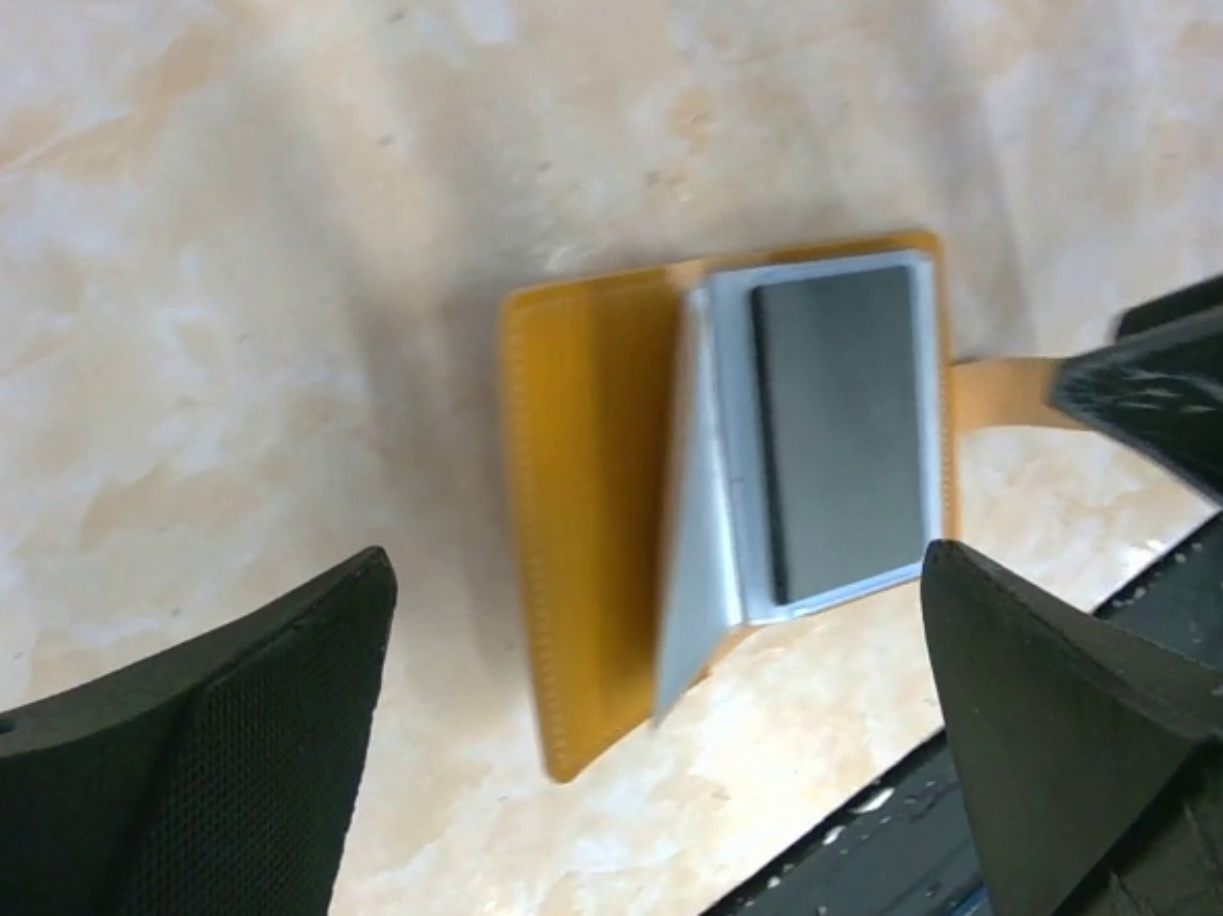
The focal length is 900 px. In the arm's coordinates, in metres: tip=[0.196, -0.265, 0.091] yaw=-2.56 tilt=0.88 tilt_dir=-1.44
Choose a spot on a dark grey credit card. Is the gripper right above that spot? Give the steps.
Dark grey credit card: pixel (836, 427)
Going straight down, the gripper lands at: (579, 526)
Error right in the picture: about 0.084 m
Error up in the picture: about 0.015 m
Picture right, in the arm's axes = (cos(yaw), sin(yaw)) = (cos(-2.56), sin(-2.56)) = (-0.836, -0.549)
Picture up, in the arm's axes = (-sin(yaw), cos(yaw)) = (0.549, -0.836)
Move = error right * picture right + error up * picture up = 0.084 * (-0.836, -0.549) + 0.015 * (0.549, -0.836) = (-0.062, -0.059) m
Target = tip + move = (0.196, -0.265) + (-0.062, -0.059) = (0.134, -0.324) m
Length of the move = sqrt((-0.062)^2 + (-0.059)^2) = 0.086 m
Lined up (within 0.02 m)? 0.086 >= 0.02, so no
